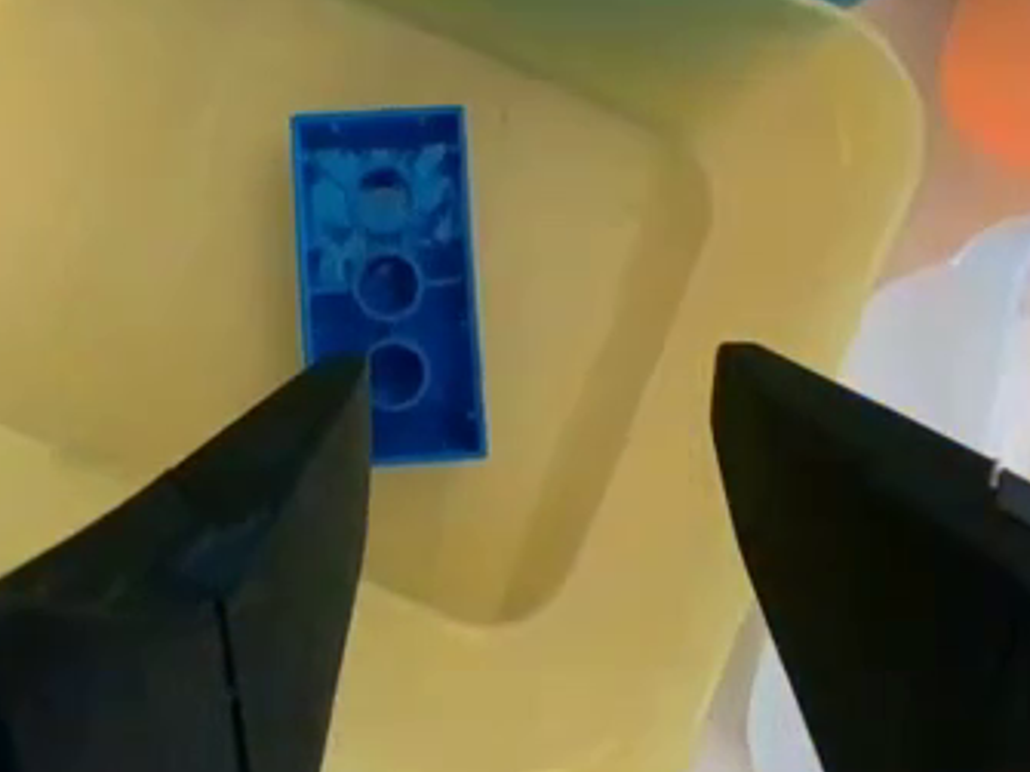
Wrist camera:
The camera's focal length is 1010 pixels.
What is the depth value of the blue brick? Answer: 18.4 cm
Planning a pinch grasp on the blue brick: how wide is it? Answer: 3.2 cm
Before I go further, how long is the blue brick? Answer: 6.4 cm
